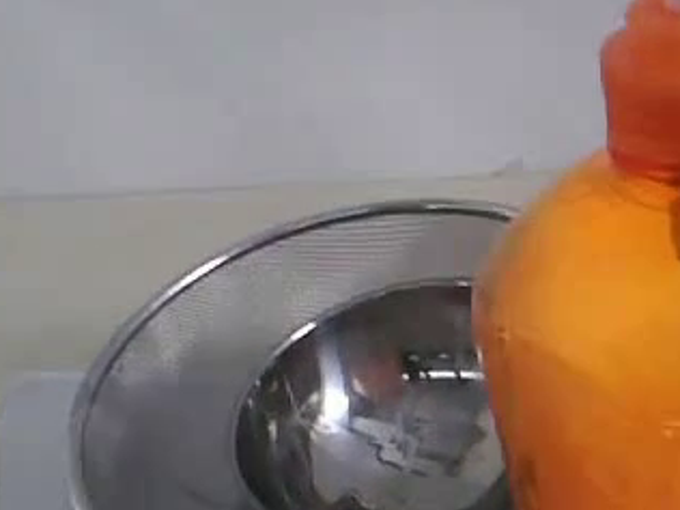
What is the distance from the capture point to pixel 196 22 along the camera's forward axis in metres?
0.650

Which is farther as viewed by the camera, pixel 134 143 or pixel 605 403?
pixel 134 143

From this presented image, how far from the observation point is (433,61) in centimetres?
61.3

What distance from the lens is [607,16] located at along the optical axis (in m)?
0.559

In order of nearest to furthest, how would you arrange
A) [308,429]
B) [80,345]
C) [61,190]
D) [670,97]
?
[670,97] < [308,429] < [80,345] < [61,190]

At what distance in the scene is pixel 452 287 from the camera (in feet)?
1.476

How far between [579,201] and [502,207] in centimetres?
28.3

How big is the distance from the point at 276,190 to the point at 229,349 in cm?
24.0

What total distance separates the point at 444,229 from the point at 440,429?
0.319 feet

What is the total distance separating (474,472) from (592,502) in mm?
220

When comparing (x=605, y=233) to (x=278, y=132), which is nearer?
(x=605, y=233)

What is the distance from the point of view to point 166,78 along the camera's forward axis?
684mm

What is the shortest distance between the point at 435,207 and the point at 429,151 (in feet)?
0.542

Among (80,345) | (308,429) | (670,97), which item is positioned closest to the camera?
(670,97)

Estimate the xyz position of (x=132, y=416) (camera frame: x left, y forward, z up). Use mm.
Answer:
(84, 444, -65)

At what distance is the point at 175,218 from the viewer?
713mm

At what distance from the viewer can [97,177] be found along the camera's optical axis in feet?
2.480

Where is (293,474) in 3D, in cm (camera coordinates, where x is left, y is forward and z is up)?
(1.8, 42.2, -8.4)

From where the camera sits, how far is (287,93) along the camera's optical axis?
66.0 centimetres

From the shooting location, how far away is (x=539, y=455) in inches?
8.30

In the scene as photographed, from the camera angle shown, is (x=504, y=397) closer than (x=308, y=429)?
Yes

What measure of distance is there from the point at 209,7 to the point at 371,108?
116 millimetres

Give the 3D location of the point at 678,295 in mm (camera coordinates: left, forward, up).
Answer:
(-57, 179, -7)
